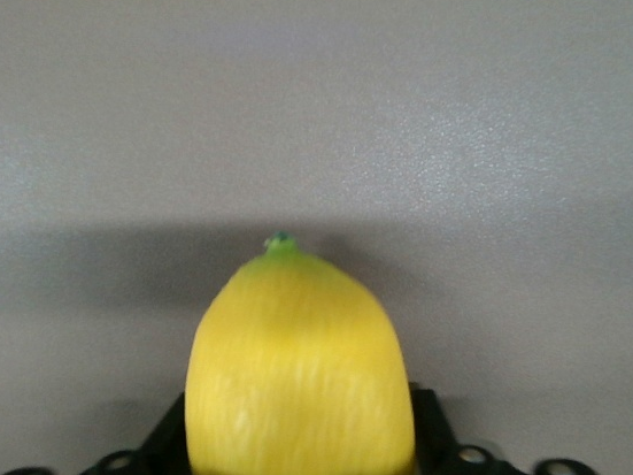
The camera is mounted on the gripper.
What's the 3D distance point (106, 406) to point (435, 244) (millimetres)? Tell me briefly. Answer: Approximately 127 millimetres.
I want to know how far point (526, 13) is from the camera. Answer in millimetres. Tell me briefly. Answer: Somewhere near 138 millimetres.
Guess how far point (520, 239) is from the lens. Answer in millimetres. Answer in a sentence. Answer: Point (520, 239) sits about 143 millimetres away.
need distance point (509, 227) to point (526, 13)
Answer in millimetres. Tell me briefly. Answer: Approximately 68 millimetres.
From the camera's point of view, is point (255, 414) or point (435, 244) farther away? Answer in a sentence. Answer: Point (435, 244) is farther.
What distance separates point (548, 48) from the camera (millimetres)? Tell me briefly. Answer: About 138 millimetres from the camera.
